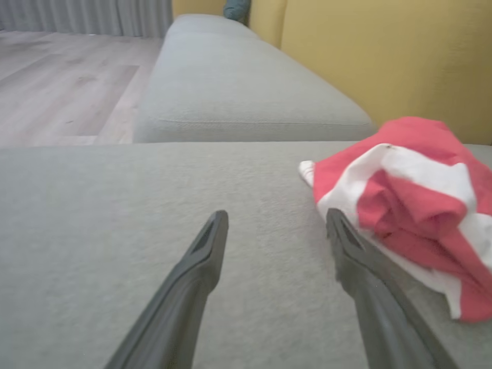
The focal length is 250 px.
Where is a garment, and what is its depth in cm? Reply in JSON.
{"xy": [443, 216], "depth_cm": 13.9}
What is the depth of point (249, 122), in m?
0.51
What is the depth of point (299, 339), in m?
0.15
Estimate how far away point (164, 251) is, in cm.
18.2
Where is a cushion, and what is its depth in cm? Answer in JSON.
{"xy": [231, 93], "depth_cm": 54.8}
